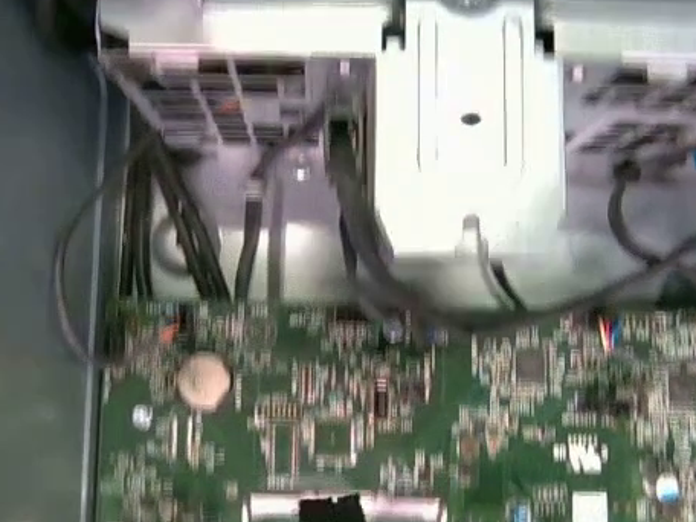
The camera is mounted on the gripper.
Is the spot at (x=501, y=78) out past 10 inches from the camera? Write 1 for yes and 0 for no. 0
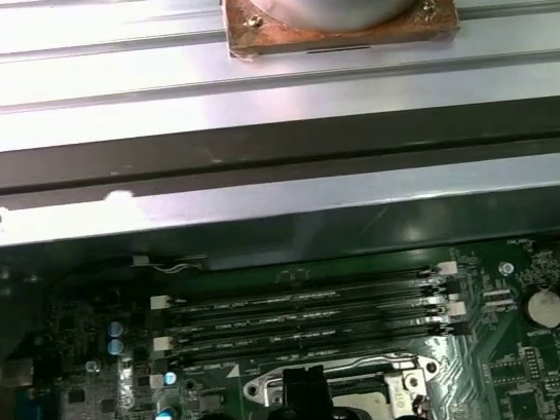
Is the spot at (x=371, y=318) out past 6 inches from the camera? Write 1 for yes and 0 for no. 1
